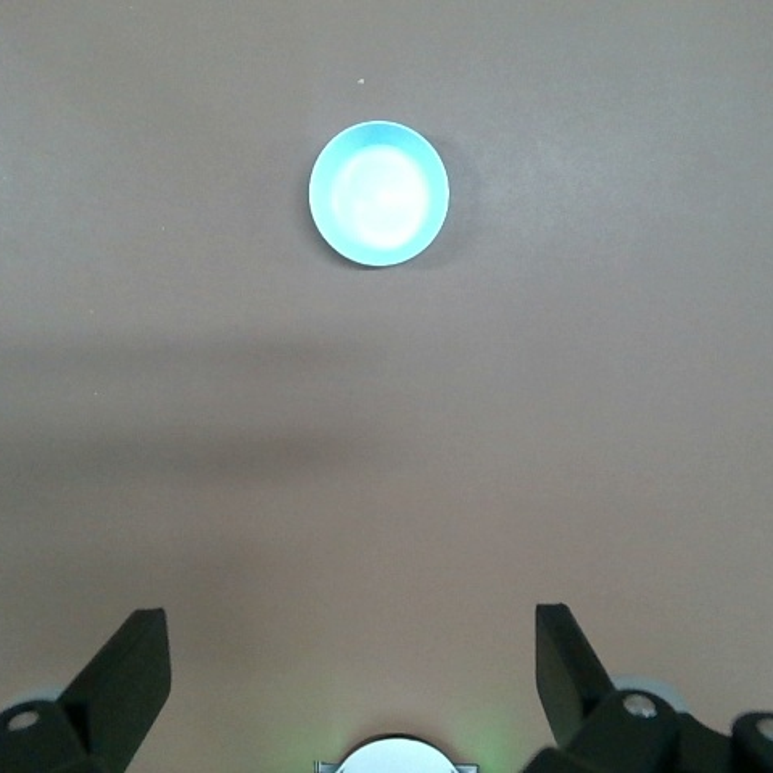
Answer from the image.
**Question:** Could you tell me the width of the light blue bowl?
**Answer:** 12.6 cm or so.

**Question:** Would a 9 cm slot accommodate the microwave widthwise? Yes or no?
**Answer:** I don't see any microwave in this image.

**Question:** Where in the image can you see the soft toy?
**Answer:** There isn't a soft toy in this view.

